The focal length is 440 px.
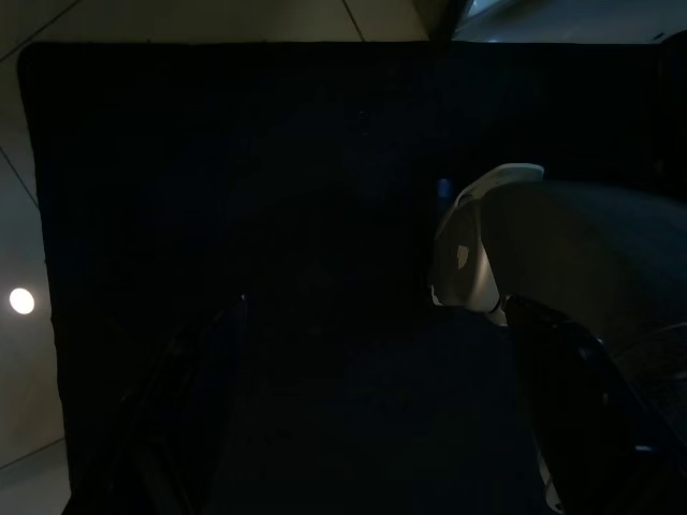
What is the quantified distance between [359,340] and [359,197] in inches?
8.04

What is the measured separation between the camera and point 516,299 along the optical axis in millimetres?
105

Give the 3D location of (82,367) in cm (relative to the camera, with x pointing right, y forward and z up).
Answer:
(-39.6, 65.0, -16.9)

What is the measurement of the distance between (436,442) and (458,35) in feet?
1.89

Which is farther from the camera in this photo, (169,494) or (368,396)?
(368,396)

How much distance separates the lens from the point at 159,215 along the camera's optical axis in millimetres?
625

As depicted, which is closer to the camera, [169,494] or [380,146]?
[169,494]

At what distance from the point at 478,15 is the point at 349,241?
325mm

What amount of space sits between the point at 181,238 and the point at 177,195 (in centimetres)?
6.1

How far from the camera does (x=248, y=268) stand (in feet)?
2.06

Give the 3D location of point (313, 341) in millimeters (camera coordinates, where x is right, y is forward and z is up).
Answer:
(-48, 636, -126)

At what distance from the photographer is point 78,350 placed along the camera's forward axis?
64.5 centimetres

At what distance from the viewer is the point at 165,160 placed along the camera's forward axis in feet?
2.02

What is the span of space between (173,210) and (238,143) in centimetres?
13.6

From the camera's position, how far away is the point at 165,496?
6.9 centimetres

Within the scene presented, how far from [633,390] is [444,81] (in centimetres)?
57.4

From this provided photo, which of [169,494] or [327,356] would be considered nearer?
[169,494]

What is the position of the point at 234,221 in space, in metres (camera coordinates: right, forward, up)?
(-0.160, 0.621, 0.047)

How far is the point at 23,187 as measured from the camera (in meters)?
0.62

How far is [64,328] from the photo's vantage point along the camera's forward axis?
2.102 ft

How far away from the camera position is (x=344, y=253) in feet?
2.03
